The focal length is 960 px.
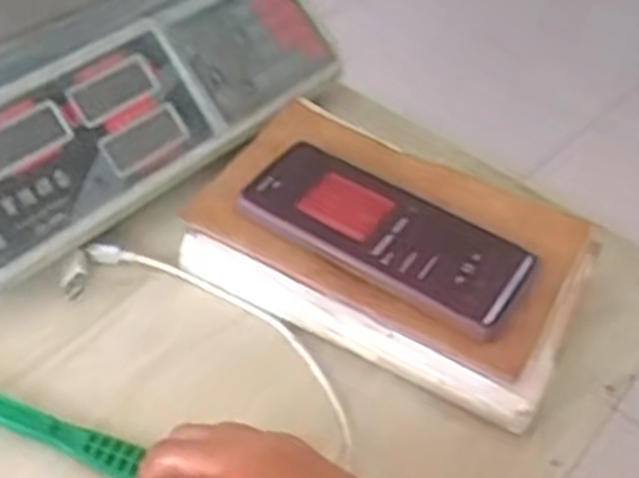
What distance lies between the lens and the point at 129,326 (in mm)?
516

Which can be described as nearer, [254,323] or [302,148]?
[254,323]

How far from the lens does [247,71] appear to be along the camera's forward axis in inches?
25.12

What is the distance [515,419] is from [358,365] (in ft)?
0.281

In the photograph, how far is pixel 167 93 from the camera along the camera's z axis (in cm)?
59.2

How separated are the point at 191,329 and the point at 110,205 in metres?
0.085

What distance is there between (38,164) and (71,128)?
0.032 metres

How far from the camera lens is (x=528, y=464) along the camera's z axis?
1.665 feet

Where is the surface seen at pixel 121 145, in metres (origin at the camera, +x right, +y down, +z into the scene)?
(-0.117, -0.055, 0.558)

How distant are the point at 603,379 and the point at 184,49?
12.54 inches

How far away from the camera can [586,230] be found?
591 mm

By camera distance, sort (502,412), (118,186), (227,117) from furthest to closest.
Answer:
(227,117) > (118,186) > (502,412)

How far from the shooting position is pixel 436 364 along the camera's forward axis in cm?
50.4

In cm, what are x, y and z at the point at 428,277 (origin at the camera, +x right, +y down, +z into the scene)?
(5.8, 2.1, 52.6)

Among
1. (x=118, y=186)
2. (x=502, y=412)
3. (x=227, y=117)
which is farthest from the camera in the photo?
(x=227, y=117)

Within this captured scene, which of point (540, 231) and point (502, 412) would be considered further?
point (540, 231)

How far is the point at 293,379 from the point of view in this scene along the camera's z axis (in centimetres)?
51.7

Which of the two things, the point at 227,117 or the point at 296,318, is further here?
the point at 227,117

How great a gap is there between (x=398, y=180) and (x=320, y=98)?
0.106m

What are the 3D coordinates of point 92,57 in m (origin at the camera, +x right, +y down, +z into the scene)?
(-0.136, -0.109, 0.562)

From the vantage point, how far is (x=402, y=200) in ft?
1.878

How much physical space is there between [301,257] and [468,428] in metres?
0.127

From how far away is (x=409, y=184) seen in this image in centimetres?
58.3
